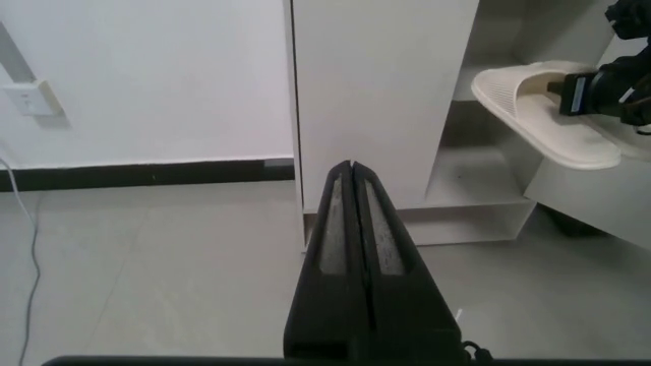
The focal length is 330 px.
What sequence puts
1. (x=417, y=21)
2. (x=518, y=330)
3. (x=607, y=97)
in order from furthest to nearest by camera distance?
(x=518, y=330) → (x=417, y=21) → (x=607, y=97)

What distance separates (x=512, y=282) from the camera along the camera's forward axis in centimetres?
68.5

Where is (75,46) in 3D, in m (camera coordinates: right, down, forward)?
(-0.476, -0.270, 0.641)

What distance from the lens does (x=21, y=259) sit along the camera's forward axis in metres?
0.704

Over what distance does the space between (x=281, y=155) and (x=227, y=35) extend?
0.296 m

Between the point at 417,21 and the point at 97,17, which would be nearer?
the point at 417,21

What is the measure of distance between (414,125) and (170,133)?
557mm

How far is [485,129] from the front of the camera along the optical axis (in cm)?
79.7

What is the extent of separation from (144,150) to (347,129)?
1.771ft

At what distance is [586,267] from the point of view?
711 mm

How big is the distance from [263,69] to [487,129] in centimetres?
54.1

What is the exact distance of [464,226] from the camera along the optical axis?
30.09 inches

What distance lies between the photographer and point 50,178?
31.85 inches

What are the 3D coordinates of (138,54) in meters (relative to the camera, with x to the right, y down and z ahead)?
(-0.364, -0.261, 0.658)

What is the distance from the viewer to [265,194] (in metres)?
0.829

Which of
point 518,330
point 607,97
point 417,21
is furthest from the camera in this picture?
point 518,330

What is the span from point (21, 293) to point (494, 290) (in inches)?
37.20

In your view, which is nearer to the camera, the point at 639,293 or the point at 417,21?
the point at 417,21

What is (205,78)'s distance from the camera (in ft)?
2.287

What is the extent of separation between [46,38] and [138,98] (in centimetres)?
17.9

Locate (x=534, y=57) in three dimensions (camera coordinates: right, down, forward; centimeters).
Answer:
(40.0, -24.1, 61.7)

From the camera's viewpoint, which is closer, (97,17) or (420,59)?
(420,59)

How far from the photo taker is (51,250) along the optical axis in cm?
71.9
